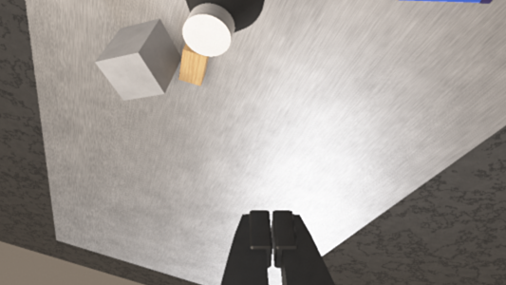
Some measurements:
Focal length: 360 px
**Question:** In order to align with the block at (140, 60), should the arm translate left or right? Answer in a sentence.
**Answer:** The lateral correction needed for the block at (140, 60) is to the left.

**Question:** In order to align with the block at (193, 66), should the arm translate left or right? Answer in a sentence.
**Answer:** The lateral correction needed for the block at (193, 66) is to the left.

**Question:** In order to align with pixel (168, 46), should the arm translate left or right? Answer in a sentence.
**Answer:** The lateral correction needed for pixel (168, 46) is to the left.

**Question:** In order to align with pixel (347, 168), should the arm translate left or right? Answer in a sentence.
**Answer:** The lateral correction needed for pixel (347, 168) is to the right.

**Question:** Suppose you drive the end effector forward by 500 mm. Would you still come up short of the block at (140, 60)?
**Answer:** No.

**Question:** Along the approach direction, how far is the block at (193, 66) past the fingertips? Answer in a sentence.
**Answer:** The forward distance from the fingertips along the tool axis to the block at (193, 66) is 11.8 in.

